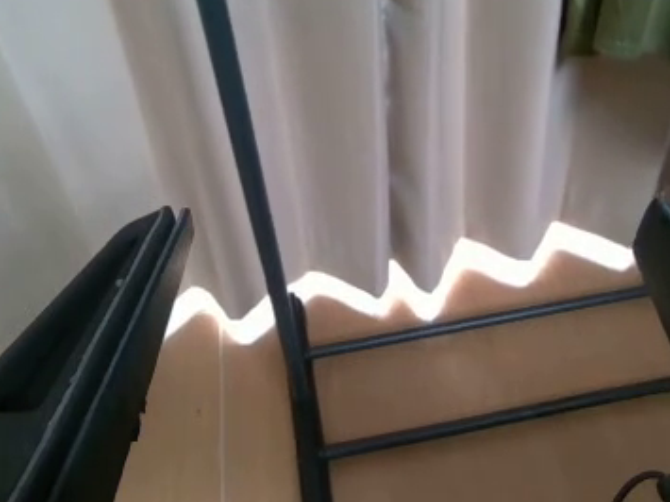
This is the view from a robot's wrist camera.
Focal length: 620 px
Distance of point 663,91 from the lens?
84 centimeters
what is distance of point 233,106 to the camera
55 centimeters
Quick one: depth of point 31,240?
90 centimeters
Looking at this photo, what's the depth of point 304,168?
88 centimeters
